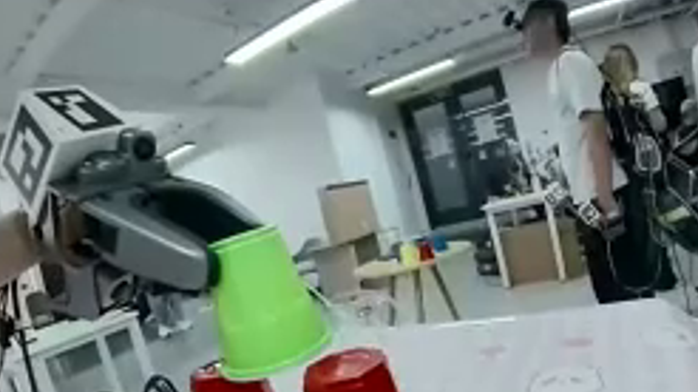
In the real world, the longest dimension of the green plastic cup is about 3.1 inches.
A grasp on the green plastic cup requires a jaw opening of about 2.1 inches.
